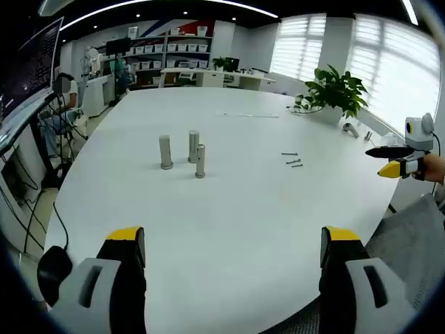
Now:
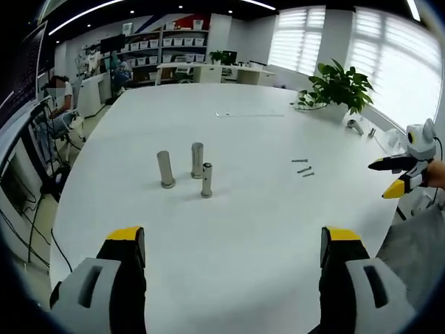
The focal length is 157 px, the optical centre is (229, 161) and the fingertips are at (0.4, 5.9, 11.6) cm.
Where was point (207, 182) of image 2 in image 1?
[200, 162]
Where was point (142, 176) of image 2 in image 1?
[142, 159]
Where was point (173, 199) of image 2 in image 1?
[169, 179]
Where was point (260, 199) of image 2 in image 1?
[249, 183]
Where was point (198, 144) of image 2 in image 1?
[195, 132]
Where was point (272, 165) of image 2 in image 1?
[263, 157]
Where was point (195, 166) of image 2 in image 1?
[191, 152]
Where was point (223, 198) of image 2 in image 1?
[215, 179]
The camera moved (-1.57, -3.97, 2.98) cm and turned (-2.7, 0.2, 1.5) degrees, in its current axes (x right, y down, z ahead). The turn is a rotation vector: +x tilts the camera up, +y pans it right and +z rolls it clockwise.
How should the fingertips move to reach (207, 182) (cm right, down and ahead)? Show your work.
Match in image 1: (200, 162)
Lens distortion: small
Corrected for the turn = (200, 162) rotated by (2.7, -0.2, -1.5) degrees = (199, 155)
Parallax in y = 155 − 182 = -27 px
Pixels from centre = 155 − 161 = -6 px
Depth = (focal length × move down − pixels from centre × move ahead) ÷ parallax = (157 × (-3.97) − (-6) × 2.98) ÷ (-27) = (-623.29 − (-17.88)) ÷ (-27) = -605.41 ÷ (-27) = 22.4 cm
Right of the camera = (x − centre x) × depth ÷ focal length = (207 − 229) × 22.4 ÷ 157 = -3.1 cm
Down from the camera = (y − centre y) × depth ÷ focal length = (182 − 161) × 22.4 ÷ 157 = 3.0 cm
Offset = (right, down, depth) − fingertips = (-3.1, 3.0, 22.4) − (0.4, 5.9, 11.6) = (-3.5, -2.9, 10.8) cm
Between the fingers? no
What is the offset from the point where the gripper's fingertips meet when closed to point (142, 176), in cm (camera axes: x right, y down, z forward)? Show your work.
Match in image 1: (142, 159)
Lens distortion: too large to triangulate
Estimated depth ≈ 26.2 cm
Right of the camera ≈ -16.5 cm
Down from the camera ≈ 2.8 cm
Offset = (right, down, depth) − fingertips = (-16.5, 2.8, 26.2) − (0.4, 5.9, 11.6) = (-16.9, -3.1, 14.6) cm
Between the fingers? no
